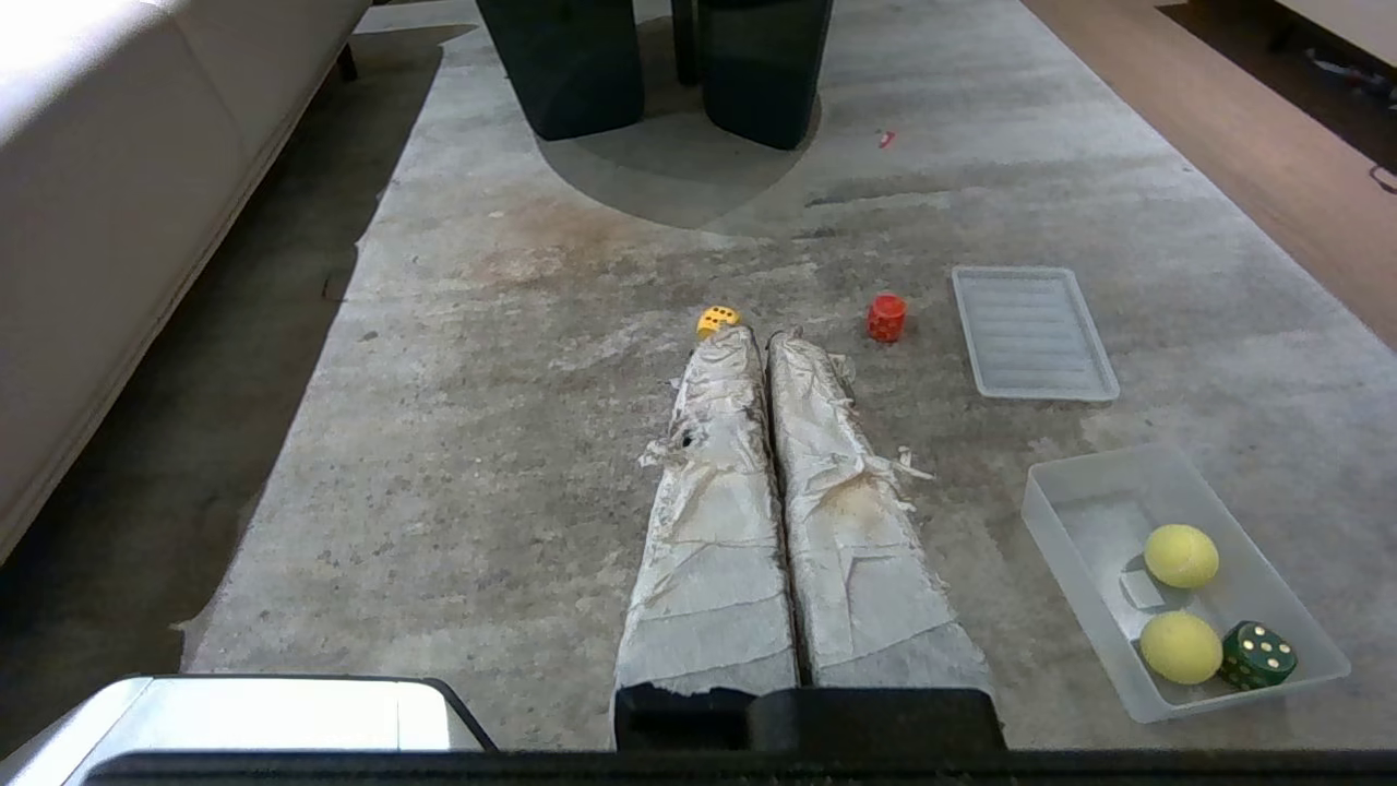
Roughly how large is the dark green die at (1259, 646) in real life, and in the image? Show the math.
Real size ≈ 5.9 cm
Edges: (1259, 622), (1259, 688)
Size in the image = 688 − 622 = 66 px
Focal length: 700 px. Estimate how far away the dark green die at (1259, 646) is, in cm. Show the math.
Distance from the camera = focal length × real size ÷ size in the image = 700 × 5.9 ÷ 66 = 62.6 cm
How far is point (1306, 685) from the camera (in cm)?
62.0
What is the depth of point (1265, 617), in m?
0.678
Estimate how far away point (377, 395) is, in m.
1.006
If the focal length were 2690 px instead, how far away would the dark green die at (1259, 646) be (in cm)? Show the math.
Distance from the camera = focal length × real size ÷ size in the image = 2690 × 5.9 ÷ 66 = 240.5 cm
